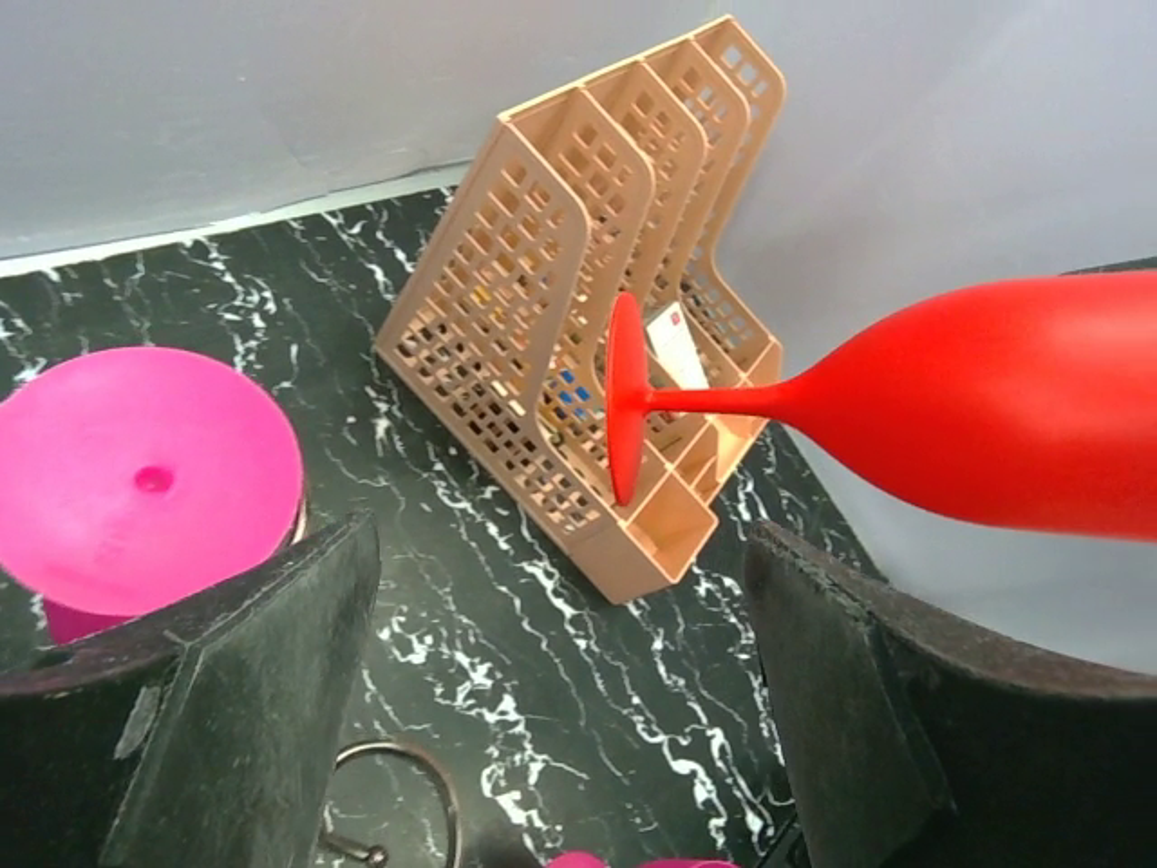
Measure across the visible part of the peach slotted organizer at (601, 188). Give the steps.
Actual span ≈ 44.3 cm
Edges: (511, 493), (758, 51)
Apparent span = √((758 − 511)² + (493 − 51)²) = 506 px
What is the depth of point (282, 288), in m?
0.605
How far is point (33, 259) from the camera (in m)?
0.514
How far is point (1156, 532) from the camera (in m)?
0.189
